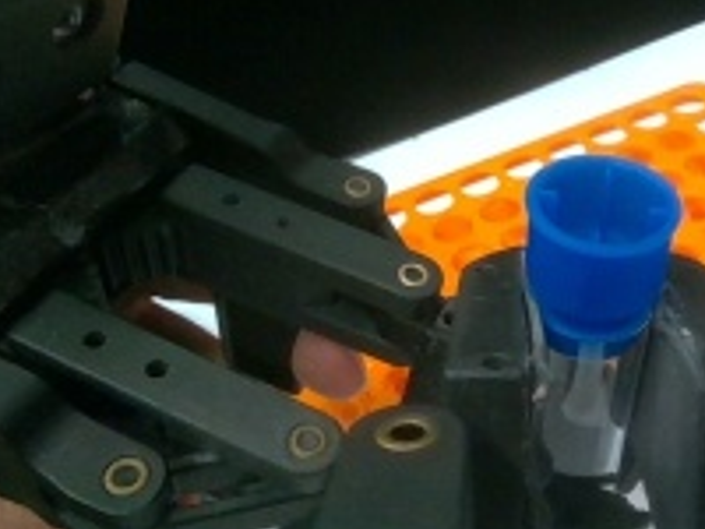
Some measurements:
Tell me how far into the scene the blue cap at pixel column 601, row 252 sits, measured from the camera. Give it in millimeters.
61 millimeters
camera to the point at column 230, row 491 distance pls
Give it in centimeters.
11 centimeters
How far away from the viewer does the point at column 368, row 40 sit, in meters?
1.07 meters
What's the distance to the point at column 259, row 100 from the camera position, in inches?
41 inches
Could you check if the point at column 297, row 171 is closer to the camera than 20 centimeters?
yes
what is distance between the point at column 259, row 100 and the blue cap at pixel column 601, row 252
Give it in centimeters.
102 centimeters
